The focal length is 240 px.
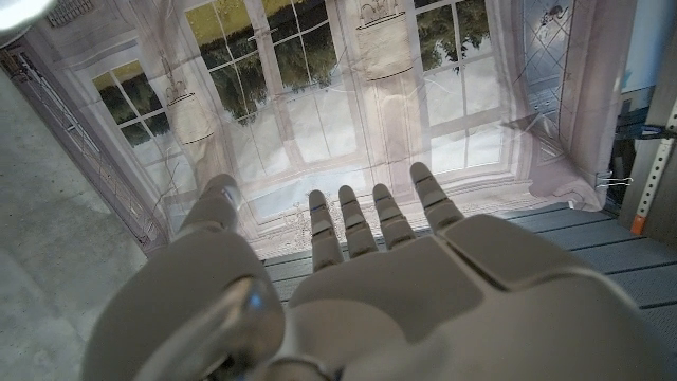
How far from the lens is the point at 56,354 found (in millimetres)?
708

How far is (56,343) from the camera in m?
0.708

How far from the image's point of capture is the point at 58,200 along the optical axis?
2.140 ft
